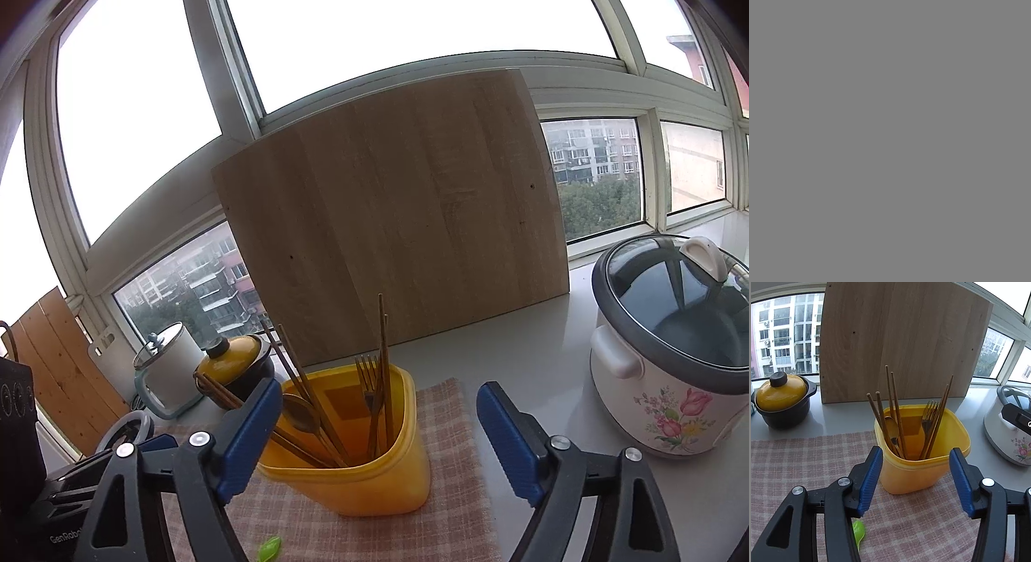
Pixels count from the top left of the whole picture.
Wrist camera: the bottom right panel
From the viewpoint of this photo, the yellow tub at (922, 470) is 213mm away.
Relative to the camera, the large wooden board at (898, 333) sits at a depth of 397mm.
The estimated depth of the checked cloth at (783, 467) from the camera is 288mm.
